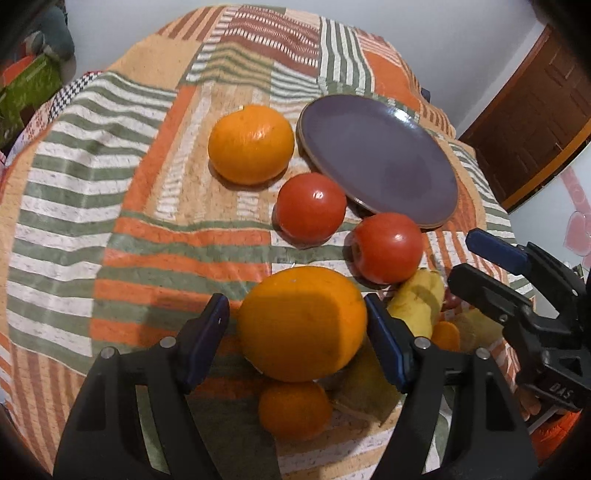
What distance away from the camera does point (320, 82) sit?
30.6 centimetres

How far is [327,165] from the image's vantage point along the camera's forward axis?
0.602 feet

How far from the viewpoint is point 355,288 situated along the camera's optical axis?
4.17 inches

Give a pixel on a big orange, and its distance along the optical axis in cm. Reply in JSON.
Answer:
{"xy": [301, 323], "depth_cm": 8.9}

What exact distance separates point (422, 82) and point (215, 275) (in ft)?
5.878

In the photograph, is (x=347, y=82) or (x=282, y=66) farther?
(x=347, y=82)

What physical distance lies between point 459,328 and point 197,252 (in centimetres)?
19.8

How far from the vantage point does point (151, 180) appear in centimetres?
14.8

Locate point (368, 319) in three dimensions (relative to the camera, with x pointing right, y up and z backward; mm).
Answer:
(34, -39, -99)

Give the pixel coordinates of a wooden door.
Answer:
(528, 122)

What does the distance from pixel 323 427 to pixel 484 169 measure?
2.199 meters

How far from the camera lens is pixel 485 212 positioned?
241mm

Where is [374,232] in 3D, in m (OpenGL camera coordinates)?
(0.047, 0.004, -0.130)

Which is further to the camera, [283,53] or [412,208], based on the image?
[283,53]

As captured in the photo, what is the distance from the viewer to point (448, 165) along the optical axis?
0.744 ft

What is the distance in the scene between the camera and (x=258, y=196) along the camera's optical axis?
0.540ft

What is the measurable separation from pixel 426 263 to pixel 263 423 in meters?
0.166

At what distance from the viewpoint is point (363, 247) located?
13.3 cm
